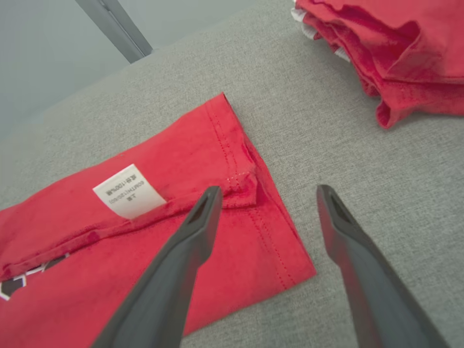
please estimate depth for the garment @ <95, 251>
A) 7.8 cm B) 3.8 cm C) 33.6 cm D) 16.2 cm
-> D)
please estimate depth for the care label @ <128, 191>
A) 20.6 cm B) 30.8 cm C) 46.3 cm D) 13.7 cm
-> D)
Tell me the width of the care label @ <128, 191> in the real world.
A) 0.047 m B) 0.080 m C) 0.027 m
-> C)
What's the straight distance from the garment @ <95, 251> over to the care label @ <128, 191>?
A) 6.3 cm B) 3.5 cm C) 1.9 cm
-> A)
